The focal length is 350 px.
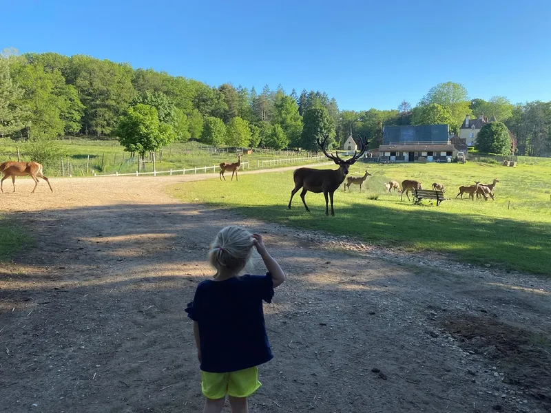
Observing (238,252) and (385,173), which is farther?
(385,173)

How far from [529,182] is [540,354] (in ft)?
141

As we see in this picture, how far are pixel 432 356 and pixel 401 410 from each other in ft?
3.77

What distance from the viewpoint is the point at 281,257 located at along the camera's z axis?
308 inches

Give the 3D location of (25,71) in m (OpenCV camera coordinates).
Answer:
(-42.33, -22.77, 59.75)

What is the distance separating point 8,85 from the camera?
130 ft

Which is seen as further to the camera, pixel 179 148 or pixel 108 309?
pixel 179 148

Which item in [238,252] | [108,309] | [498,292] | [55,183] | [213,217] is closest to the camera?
[238,252]

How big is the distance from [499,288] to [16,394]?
7299mm

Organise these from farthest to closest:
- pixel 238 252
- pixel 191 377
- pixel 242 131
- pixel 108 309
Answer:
pixel 242 131 > pixel 108 309 > pixel 191 377 > pixel 238 252

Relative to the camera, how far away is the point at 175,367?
11.9 ft

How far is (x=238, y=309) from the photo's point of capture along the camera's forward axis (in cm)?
240

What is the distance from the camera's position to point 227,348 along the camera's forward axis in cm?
239

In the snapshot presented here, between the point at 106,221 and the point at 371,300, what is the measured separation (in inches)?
336

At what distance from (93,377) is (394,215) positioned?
40.8ft

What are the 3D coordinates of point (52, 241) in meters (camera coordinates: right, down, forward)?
(-5.21, 0.81, 8.24)

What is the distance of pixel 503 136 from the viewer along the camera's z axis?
76812 millimetres

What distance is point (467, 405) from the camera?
321cm

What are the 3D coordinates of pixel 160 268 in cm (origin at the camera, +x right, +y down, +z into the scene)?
(-216, 116, 666)

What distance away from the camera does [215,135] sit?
241 feet

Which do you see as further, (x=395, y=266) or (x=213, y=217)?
(x=213, y=217)

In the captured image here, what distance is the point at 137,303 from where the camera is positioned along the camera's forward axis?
16.8 feet

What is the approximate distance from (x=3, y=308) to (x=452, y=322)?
245 inches
